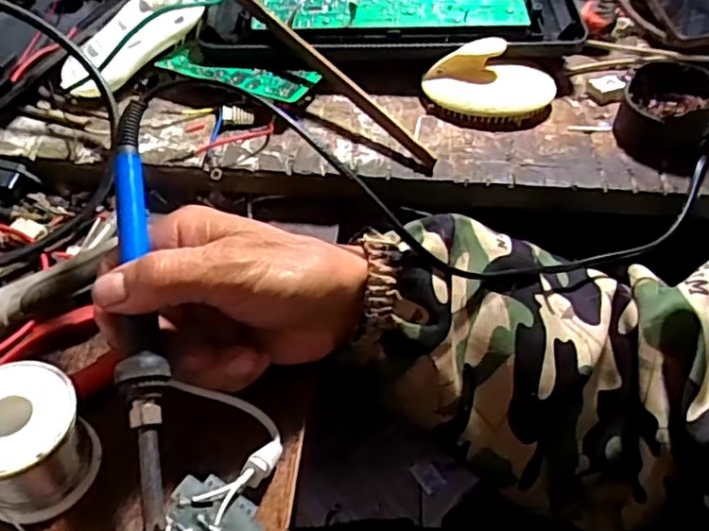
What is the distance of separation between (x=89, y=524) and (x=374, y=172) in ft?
0.816

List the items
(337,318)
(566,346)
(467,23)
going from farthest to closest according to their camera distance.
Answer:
(467,23) > (566,346) > (337,318)

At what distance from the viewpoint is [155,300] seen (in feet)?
0.902

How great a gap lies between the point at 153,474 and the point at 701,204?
360mm

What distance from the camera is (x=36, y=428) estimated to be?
0.878ft

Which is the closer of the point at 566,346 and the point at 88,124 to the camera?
the point at 566,346

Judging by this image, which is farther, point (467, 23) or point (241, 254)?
point (467, 23)

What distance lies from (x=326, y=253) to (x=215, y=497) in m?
0.119

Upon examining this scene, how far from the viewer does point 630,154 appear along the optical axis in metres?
0.428

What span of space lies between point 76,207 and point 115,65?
0.125 meters

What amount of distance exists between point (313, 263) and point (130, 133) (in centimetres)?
11.4

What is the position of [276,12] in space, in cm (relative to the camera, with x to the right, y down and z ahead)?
(-6.0, -19.4, 48.2)

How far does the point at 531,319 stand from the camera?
0.346m

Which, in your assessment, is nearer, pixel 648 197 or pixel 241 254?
pixel 241 254

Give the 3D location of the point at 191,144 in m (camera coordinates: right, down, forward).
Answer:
(-0.108, -0.081, 0.420)

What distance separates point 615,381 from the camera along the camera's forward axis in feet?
1.250

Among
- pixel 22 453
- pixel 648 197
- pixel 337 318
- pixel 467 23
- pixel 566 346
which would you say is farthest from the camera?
pixel 467 23

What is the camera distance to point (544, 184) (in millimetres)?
408

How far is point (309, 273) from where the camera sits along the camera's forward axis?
293mm

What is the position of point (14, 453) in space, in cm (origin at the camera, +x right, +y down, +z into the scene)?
(-13.6, 7.5, 26.0)

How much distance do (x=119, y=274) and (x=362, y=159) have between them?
0.191 m

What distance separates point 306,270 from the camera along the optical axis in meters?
0.293

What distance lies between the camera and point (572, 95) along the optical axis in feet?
1.549
